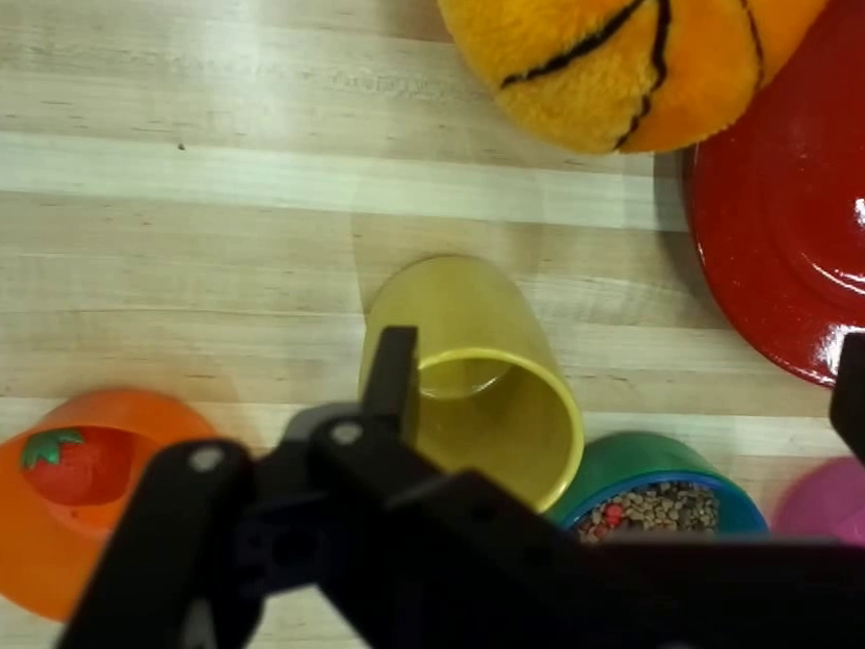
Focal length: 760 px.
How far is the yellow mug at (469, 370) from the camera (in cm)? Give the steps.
Actual span ≈ 12.1 cm
Edges: (387, 282), (571, 480)
Apparent span = √((571 − 387)² + (480 − 282)²) = 270 px
Depth = focal length × actual span / apparent span = 760 × 12.1 / 270 = 34.1 cm
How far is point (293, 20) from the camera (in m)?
0.315
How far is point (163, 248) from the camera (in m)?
0.345
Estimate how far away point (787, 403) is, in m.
0.421
